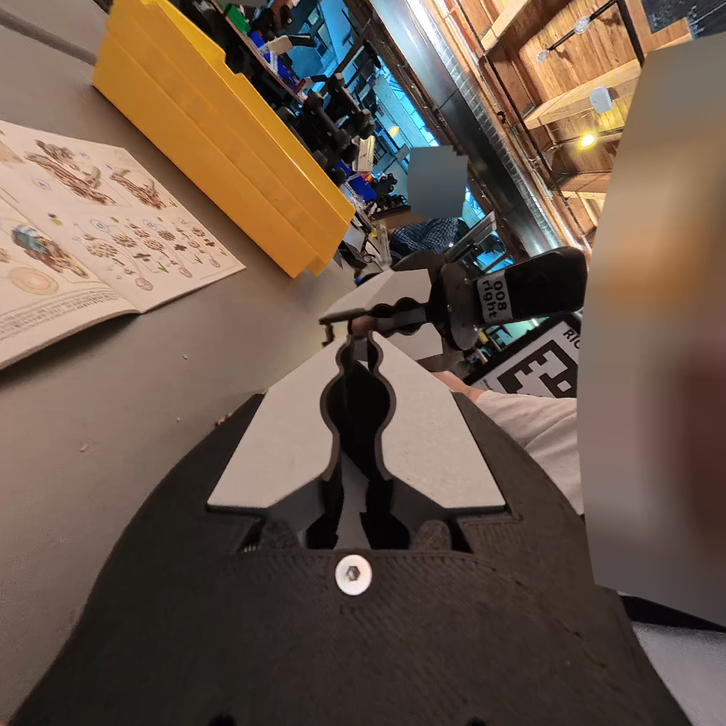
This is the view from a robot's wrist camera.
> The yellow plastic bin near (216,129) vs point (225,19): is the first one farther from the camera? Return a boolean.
false
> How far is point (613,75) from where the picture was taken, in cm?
It's about 307.3 centimeters away.
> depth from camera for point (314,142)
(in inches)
I'd say 36.3 inches.
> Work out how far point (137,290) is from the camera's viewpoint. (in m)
The depth is 0.193 meters.
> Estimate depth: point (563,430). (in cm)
Around 36.8 centimeters.
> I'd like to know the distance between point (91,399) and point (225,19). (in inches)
Estimated: 178.0 inches.
